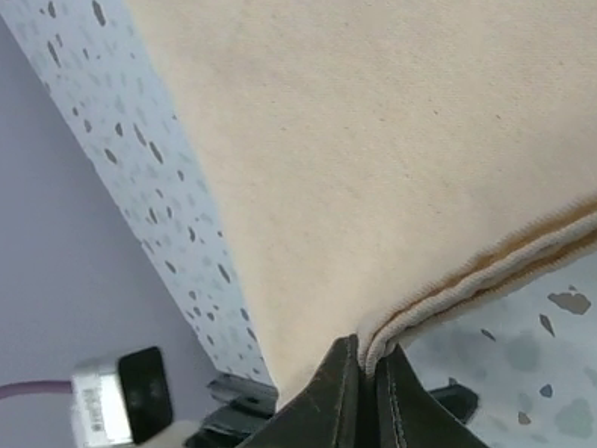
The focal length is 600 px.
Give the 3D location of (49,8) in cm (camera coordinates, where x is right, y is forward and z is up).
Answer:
(-20.8, 54.9, 18.0)

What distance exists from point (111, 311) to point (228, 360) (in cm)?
15.5

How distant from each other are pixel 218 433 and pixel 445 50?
184 millimetres

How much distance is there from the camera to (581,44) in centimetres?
18.3

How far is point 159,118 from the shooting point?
1.605 feet

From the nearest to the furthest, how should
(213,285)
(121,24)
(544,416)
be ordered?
(544,416) → (121,24) → (213,285)

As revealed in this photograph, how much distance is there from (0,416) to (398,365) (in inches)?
26.03

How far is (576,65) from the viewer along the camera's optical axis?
7.29 inches

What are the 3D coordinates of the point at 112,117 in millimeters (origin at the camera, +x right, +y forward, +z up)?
(-164, 566, 94)

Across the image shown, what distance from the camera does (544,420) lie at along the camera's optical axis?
1.001 feet

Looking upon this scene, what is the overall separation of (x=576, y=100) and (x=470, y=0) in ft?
0.169

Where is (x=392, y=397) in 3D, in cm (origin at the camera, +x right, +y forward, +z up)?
(1.6, 9.9, -3.0)

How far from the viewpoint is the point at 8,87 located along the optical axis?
693 millimetres

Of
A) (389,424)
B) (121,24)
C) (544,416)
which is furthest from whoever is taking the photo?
(121,24)

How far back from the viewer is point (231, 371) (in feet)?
2.273

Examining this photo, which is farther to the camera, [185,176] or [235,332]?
[235,332]

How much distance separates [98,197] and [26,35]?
175 mm

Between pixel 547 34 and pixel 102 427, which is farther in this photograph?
pixel 102 427

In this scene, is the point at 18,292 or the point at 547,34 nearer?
the point at 547,34

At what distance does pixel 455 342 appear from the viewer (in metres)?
0.333

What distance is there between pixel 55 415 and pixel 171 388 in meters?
0.133

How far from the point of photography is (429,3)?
0.220 metres

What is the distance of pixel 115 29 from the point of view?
0.471m
